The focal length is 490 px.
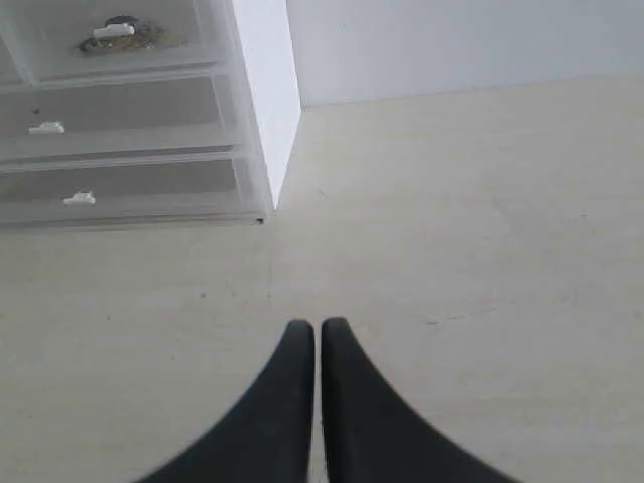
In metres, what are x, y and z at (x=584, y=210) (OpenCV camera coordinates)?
(0.226, -0.009, 0.429)

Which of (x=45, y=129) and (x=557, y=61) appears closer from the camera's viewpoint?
(x=45, y=129)

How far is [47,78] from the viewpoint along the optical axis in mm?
416

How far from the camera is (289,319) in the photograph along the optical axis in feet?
1.198

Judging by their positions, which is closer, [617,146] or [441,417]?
[441,417]

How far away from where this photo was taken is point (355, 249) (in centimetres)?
42.3

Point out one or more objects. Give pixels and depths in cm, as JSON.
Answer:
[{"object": "keys", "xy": [126, 36], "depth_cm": 39.6}]

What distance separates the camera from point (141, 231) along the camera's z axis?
1.576ft

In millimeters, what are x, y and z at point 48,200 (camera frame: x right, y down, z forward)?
(-264, -21, 487)

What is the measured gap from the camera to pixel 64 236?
1.597 ft

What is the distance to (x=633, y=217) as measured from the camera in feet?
1.357

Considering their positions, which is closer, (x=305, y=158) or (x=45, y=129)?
(x=45, y=129)

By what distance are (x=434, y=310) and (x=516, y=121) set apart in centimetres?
32.0

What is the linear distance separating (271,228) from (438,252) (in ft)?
0.501

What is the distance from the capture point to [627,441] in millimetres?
266

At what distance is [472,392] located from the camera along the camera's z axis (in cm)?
30.0

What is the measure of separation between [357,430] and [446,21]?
0.608 m

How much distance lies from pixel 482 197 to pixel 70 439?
37.4 cm
